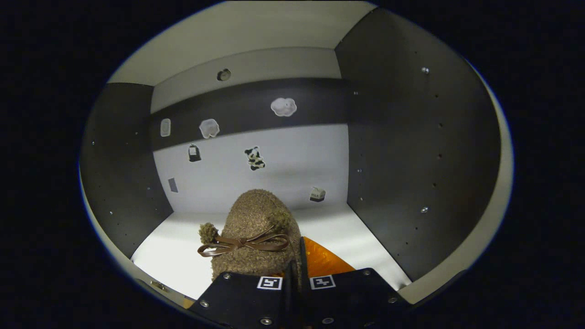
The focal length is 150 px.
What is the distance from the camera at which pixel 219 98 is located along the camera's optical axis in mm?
252

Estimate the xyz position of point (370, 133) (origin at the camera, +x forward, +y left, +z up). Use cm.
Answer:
(21.4, -13.0, 6.6)

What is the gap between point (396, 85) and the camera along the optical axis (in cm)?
11.7

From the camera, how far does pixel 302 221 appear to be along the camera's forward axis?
0.995 feet

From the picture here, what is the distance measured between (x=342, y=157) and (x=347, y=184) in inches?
3.18

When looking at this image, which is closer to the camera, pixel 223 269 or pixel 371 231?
pixel 223 269

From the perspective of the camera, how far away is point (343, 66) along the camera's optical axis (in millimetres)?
230

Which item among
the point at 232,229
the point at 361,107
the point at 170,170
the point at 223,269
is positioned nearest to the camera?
the point at 223,269

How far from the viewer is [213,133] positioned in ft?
0.908

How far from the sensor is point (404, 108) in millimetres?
121

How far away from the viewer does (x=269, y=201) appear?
0.162 meters

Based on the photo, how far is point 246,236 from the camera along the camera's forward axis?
0.356ft

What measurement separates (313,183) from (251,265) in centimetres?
27.5

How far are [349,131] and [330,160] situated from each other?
0.085m

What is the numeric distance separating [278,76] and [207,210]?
417 mm

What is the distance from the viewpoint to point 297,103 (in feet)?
0.903

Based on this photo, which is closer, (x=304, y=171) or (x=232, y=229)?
(x=232, y=229)

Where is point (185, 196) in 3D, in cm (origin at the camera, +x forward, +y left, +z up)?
(31.7, 29.8, -8.8)

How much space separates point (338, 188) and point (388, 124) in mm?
229

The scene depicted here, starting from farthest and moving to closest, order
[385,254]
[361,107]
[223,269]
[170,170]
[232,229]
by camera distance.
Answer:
[170,170] → [361,107] → [385,254] → [232,229] → [223,269]

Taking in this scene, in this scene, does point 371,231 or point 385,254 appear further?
point 371,231

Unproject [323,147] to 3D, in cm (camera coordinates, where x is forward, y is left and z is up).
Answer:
(31.3, -6.6, 5.1)

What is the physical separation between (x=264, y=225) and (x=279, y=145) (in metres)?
0.213
